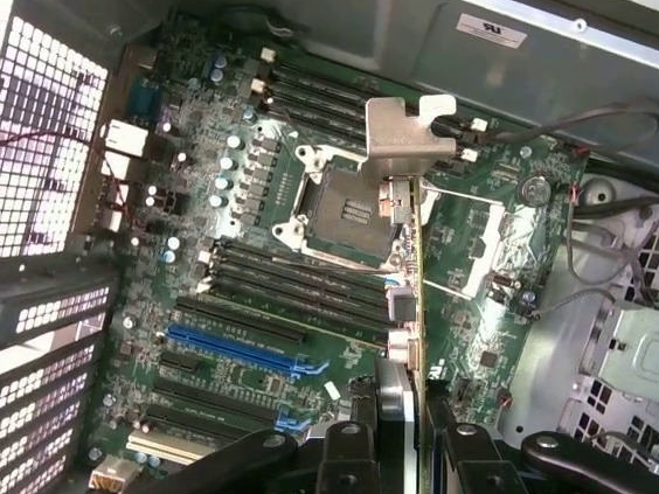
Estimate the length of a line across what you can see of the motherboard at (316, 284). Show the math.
True size ≈ 29.0 cm
Opposite edges: (122, 228), (524, 344)
Apparent size = √((524 - 122)² + (344 - 228)²) = 418 px
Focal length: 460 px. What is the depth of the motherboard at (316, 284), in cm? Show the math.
Depth = focal length × true size / apparent size = 460 × 29.0 / 418 = 31.9 cm
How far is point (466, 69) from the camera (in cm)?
25.7
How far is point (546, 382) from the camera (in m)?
0.347
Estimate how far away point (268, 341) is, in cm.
32.2
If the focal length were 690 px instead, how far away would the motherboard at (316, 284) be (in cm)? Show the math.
Depth = focal length × true size / apparent size = 690 × 29.0 / 418 = 47.9 cm
